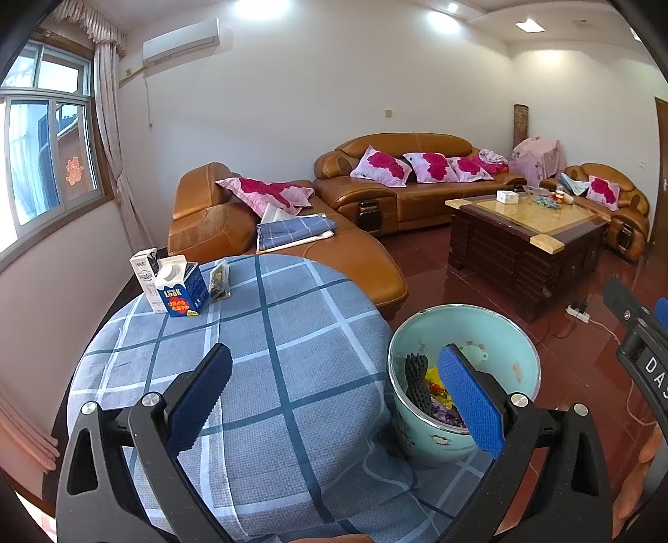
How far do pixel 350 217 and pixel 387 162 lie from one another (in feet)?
2.471

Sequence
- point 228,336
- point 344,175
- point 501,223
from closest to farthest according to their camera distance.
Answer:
point 228,336 < point 501,223 < point 344,175

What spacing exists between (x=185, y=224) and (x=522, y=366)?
140.6cm

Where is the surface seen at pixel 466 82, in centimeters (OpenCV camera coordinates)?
(187.0, -271.4, 252.9)

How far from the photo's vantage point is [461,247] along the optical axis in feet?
4.837

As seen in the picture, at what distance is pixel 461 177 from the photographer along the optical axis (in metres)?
2.229

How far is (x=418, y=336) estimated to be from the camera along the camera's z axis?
391mm

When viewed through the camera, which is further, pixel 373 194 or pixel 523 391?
pixel 373 194

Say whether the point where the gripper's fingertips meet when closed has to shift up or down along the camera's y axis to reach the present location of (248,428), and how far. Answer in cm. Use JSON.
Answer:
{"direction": "down", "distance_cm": 13.0}

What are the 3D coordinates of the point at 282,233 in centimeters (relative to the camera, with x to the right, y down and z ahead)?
(-25.5, -20.3, 123.7)

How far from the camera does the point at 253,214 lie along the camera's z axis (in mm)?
1448

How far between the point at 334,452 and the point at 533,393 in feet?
0.775

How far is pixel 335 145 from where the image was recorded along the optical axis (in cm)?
252.3

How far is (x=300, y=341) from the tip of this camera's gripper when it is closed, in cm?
22.8

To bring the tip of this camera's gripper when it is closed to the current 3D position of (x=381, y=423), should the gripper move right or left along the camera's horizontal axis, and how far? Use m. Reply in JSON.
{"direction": "right", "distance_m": 0.054}

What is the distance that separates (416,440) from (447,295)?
1.229 meters

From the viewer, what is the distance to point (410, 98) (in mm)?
2482

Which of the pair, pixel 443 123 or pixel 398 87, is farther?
pixel 443 123

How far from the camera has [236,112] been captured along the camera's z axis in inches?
81.34

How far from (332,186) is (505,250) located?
1.433 metres

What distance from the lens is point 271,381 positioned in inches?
11.51

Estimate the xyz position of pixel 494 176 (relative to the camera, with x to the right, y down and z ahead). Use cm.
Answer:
(176.2, -108.2, 229.3)

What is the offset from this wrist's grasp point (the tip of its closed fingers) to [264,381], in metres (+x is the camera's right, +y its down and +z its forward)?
(-0.087, 0.098, 0.162)

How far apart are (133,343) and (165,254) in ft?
7.654

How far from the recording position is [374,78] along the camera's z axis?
2.283 meters

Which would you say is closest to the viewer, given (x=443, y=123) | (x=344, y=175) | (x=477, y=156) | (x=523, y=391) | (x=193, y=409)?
(x=193, y=409)

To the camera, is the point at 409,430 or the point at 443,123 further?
the point at 443,123
